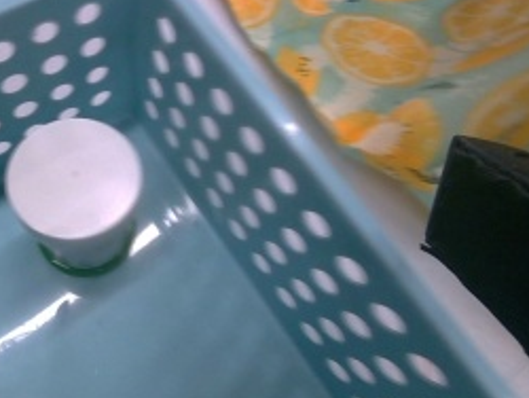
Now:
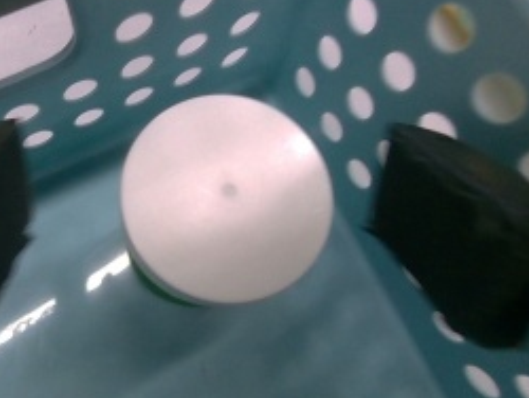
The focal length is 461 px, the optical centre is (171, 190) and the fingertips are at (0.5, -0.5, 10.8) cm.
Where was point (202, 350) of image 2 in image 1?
[97, 308]
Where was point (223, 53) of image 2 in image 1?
[90, 96]
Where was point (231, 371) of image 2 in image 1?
[121, 320]
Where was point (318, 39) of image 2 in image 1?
[147, 80]
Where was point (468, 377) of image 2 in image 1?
[280, 297]
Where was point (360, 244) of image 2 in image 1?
[209, 222]
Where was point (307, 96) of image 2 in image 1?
[154, 119]
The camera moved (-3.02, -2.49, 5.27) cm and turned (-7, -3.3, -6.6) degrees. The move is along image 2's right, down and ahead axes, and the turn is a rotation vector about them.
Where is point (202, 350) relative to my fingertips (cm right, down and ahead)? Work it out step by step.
Match in image 1: (97, 308)
Lens distortion: small
With the camera's turn undone = (97, 308) rotated by (7, 3.3, 6.6) degrees = (116, 242)
Parallax in y = 242 − 350 = -108 px
Pixels from centre = 242 − 190 = 52 px
Depth = (focal length × move down − pixels from centre × move ahead) / parallax = (461 × (-2.49) − 52 × 5.27) / (-108) = (-1147.89 − 274.04) / (-108) = -1421.93 / (-108) = 13.2 cm
Right of the camera = (x − centre x) × depth / focal length = (202 − 171) × 13.2 / 461 = 0.9 cm
Down from the camera = (y − centre y) × depth / focal length = (350 − 190) × 13.2 / 461 = 4.6 cm
Offset = (right, down, depth) − fingertips = (0.9, 4.6, 13.2) − (0.5, -0.5, 10.8) = (0.4, 5.1, 2.4) cm
Between the fingers? no
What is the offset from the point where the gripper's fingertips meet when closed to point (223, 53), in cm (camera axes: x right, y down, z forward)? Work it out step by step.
Match in image 1: (90, 96)
Lens distortion: small
With the camera's turn undone = (90, 96) rotated by (7, 3.3, 6.6) degrees = (130, 29)
Parallax in x = 130 − 223 = -93 px
Pixels from centre = 130 − 171 = -41 px
Depth = (focal length × move right − pixels from centre × move ahead) / parallax = (461 × (-3.02) − (-41) × 5.27) / (-93) = (-1392.22 − (-216.07)) / (-93) = -1176.15 / (-93) = 12.6 cm
Right of the camera = (x − centre x) × depth / focal length = (223 − 171) × 12.6 / 461 = 1.4 cm
Down from the camera = (y − centre y) × depth / focal length = (53 − 190) × 12.6 / 461 = -3.7 cm
Offset = (right, down, depth) − fingertips = (1.4, -3.7, 12.6) − (0.5, -0.5, 10.8) = (0.9, -3.2, 1.8) cm
Between the fingers? no
